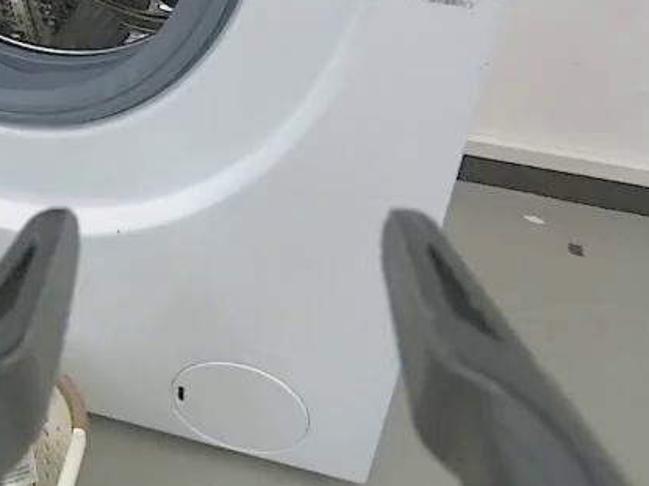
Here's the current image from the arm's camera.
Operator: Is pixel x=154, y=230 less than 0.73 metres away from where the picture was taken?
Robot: Yes
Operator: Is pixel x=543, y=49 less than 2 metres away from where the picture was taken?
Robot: Yes
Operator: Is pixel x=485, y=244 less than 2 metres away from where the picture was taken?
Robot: Yes
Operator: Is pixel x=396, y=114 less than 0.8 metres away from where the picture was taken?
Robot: Yes
